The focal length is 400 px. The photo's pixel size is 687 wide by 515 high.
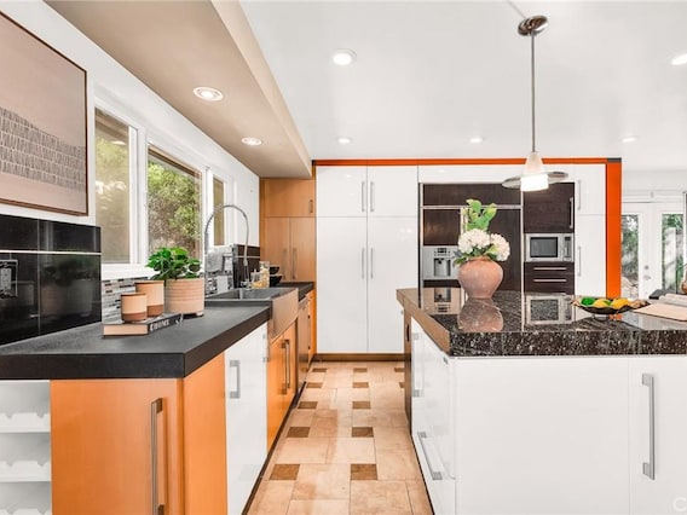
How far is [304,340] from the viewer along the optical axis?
3.76m

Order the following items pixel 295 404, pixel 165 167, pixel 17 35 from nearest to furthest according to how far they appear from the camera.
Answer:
pixel 17 35
pixel 165 167
pixel 295 404

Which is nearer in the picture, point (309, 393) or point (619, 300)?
point (619, 300)

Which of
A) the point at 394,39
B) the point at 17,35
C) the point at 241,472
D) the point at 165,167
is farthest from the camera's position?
the point at 165,167

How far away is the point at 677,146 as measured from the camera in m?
4.35

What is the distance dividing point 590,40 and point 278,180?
11.3ft

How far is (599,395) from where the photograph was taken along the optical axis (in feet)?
4.09

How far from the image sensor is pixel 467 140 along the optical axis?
404 centimetres

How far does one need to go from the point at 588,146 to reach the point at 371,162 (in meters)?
2.35

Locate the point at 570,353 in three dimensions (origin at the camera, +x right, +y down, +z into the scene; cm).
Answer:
(71, 30, 125)

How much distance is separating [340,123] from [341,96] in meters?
0.61

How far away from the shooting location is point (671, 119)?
3.45 metres

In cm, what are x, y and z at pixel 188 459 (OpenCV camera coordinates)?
(-44, 58, 118)

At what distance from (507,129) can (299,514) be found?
3436 mm

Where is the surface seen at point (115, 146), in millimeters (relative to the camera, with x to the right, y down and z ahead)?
(-1154, -561, 2091)

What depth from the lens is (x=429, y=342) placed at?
1.71 metres

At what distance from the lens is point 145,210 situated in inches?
91.1

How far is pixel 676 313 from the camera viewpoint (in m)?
1.42

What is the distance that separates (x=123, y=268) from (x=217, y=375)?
103 centimetres

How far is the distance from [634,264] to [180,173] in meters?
6.02

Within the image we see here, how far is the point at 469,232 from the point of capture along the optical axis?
2162mm

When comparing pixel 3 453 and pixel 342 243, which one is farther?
pixel 342 243

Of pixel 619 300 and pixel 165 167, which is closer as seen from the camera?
pixel 619 300
